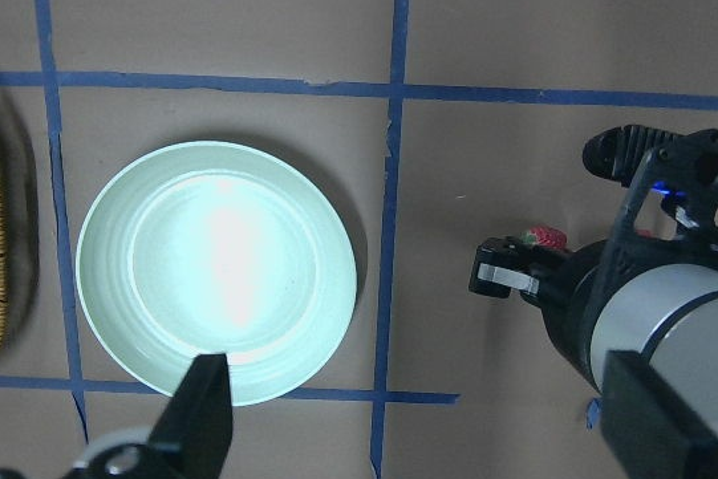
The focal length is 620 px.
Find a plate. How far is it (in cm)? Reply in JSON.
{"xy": [214, 251], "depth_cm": 45.2}
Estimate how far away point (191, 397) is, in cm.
12.2
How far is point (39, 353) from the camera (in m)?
0.481
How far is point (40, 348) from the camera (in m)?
0.480
